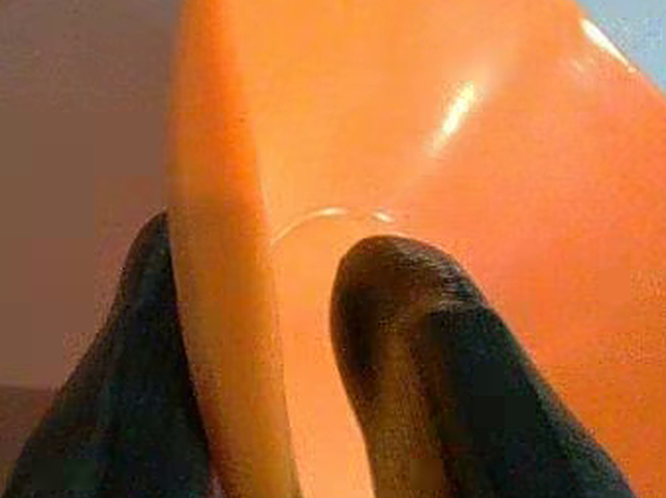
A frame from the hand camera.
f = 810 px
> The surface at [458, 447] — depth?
about 68 mm
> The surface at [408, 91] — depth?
about 177 mm
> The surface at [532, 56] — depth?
about 184 mm
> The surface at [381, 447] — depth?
about 84 mm
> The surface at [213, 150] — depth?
about 77 mm
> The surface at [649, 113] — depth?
about 197 mm
